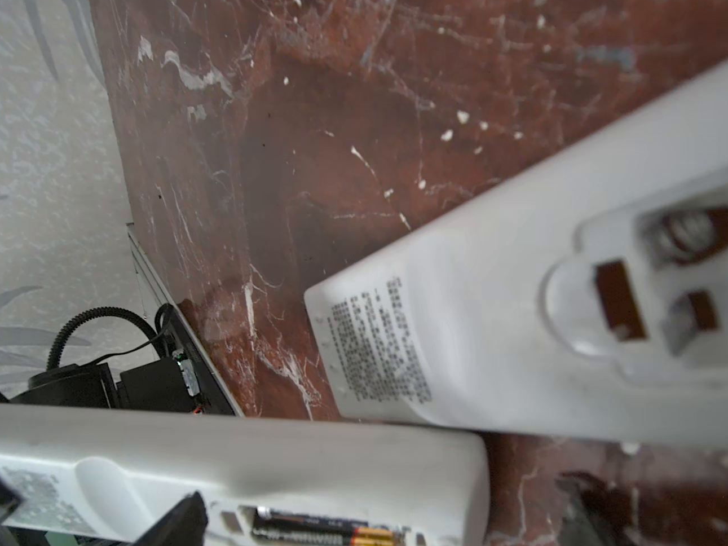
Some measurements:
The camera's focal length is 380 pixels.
- Please give distance of the spot at pixel <542, 536> from the batteries at <327, 536>.
- ~5.9 centimetres
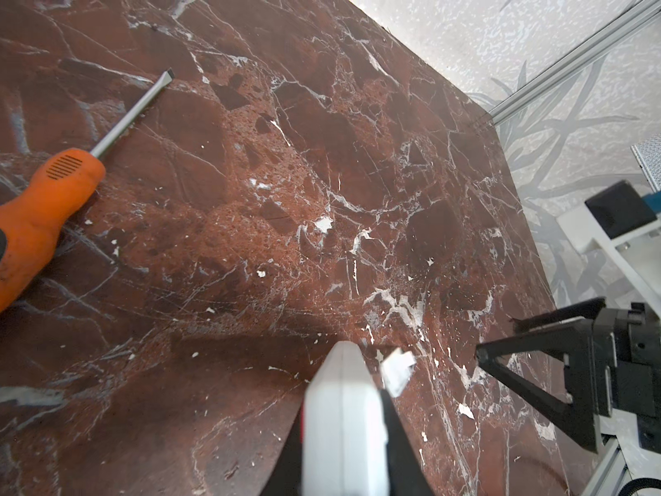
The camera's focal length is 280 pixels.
- Please give distance of the orange-handled flat screwdriver at <27, 232> from the white remote control at <345, 428>.
- ~16.2 centimetres
